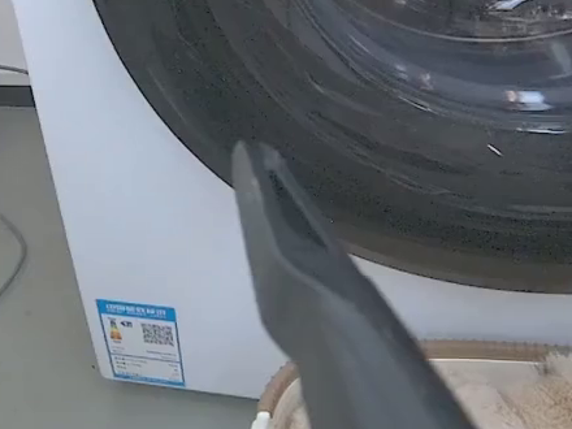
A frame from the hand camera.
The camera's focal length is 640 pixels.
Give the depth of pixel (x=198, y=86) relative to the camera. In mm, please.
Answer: 357 millimetres.
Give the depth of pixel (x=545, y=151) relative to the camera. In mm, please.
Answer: 409 millimetres.
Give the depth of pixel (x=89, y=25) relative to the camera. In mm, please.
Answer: 357 millimetres.
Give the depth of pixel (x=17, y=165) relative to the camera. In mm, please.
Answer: 921 millimetres.
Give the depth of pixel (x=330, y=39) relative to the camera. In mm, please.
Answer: 385 millimetres.
